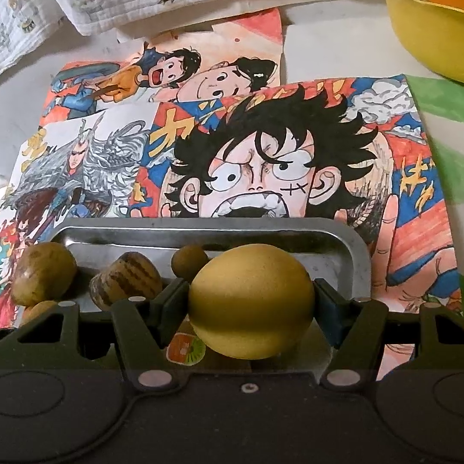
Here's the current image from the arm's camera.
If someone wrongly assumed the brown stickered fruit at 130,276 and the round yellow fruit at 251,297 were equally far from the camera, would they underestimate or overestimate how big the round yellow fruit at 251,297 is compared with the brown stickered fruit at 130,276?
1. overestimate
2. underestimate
1

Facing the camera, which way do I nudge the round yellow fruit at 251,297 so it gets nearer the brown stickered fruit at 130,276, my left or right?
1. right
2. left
1

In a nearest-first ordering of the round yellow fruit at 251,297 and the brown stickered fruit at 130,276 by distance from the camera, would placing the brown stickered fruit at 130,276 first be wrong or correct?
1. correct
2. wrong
2

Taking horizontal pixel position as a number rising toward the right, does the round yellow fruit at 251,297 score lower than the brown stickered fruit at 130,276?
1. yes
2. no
2

